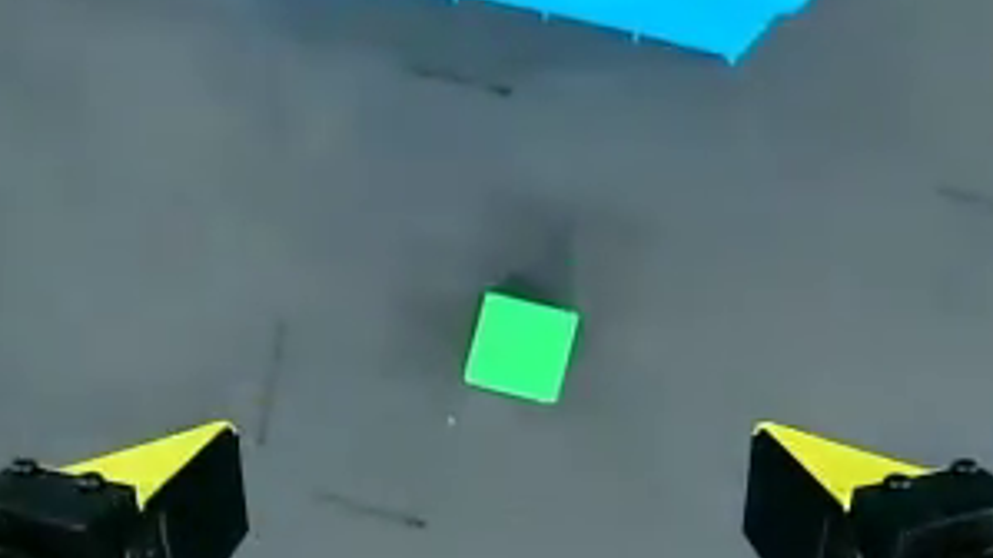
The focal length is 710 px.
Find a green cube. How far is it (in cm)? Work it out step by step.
Location: (523, 337)
Endpoints: (472, 336), (569, 360)
Apparent size = sqrt((569 - 472)^2 + (360 - 336)^2) = 100 px
Real size ≈ 3.0 cm
Depth = focal length * real size / apparent size = 710 * 3.0 / 100 = 21.3 cm
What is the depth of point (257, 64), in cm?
25.3
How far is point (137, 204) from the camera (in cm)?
24.7
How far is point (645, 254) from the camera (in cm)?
24.2
